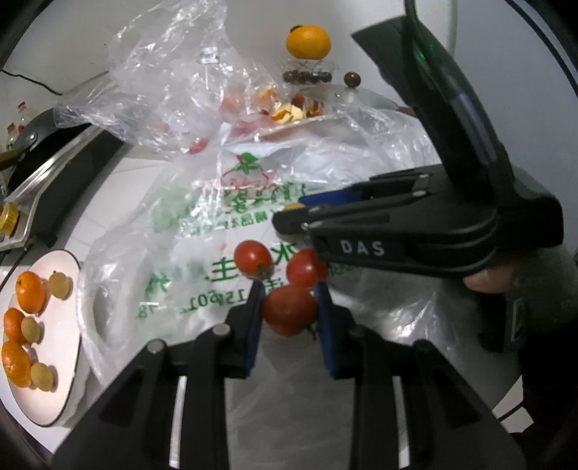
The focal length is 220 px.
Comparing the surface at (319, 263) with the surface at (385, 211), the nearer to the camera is the surface at (385, 211).
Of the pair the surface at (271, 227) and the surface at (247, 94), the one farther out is the surface at (247, 94).
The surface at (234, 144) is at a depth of 20.4 cm.
